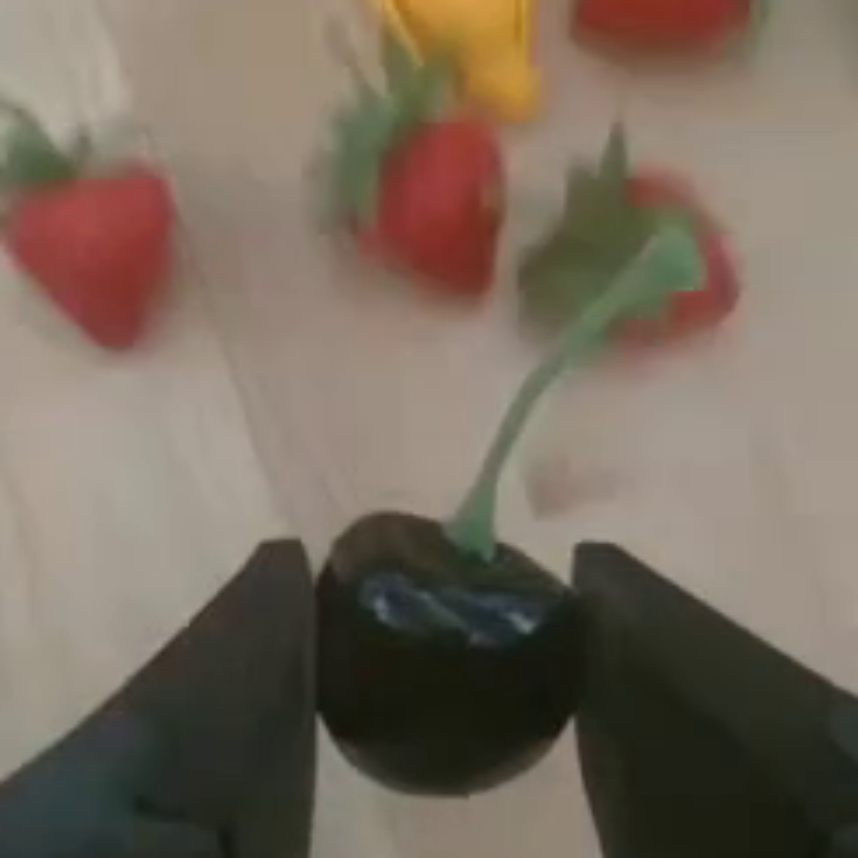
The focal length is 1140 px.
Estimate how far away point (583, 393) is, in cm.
22.5
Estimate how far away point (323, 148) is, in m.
0.236
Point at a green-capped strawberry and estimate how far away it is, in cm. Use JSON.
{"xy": [625, 204], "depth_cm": 20.9}
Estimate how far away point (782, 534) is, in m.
0.219
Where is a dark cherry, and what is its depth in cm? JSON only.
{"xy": [453, 632], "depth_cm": 9.6}
